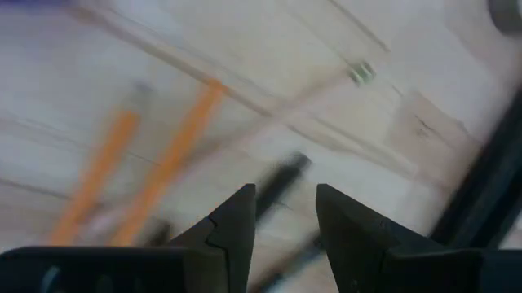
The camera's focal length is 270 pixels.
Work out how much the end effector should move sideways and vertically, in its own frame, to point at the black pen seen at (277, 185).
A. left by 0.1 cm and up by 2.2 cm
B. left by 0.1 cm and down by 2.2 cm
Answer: B
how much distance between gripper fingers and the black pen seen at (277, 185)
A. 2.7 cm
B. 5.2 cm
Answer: B
